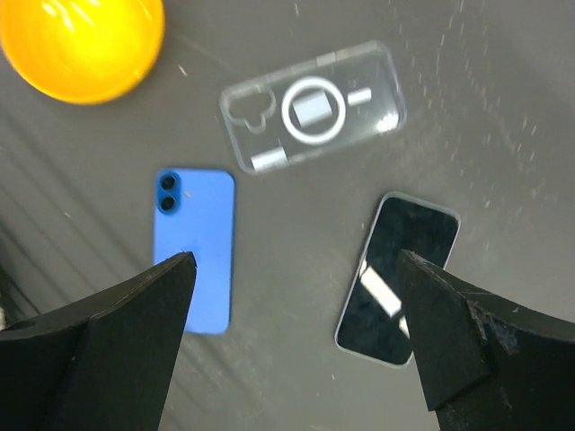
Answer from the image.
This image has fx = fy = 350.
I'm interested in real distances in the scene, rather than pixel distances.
Input: The spot at pixel (306, 82) is how far from the spot at pixel (495, 341)? No need to be exact.
Output: 28 centimeters.
Input: The yellow bowl located at (82, 40) is how far from the spot at pixel (69, 154)? No need to be exact.
Output: 10 centimeters.
Input: The spot at pixel (97, 278) is how far from the spot at pixel (215, 180)? No need to be exact.
Output: 14 centimeters.
Input: The spot at pixel (117, 418) is how far from the spot at pixel (66, 206)? No need to be exact.
Output: 29 centimeters.
Input: Under 20 centimeters from the camera, the yellow bowl located at (82, 40)? Reply YES or NO.
Output: NO.
